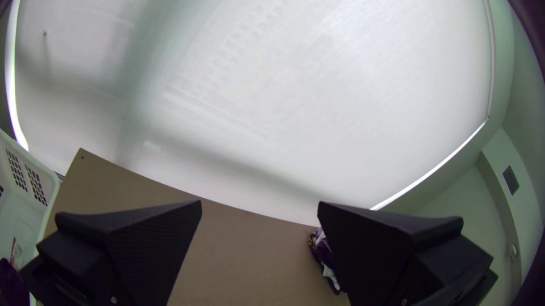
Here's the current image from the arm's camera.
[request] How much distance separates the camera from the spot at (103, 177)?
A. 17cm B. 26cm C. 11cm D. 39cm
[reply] D. 39cm
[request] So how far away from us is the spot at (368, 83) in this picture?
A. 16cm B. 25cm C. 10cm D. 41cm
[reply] D. 41cm
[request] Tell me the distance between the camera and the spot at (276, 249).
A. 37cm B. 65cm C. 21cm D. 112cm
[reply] B. 65cm
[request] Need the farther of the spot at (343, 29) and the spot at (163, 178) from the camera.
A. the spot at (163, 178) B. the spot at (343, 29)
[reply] A. the spot at (163, 178)
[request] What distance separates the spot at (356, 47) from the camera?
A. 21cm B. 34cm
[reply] B. 34cm
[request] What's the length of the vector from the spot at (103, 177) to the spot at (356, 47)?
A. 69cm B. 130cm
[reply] A. 69cm
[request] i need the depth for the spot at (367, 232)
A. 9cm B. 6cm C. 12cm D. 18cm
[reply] B. 6cm
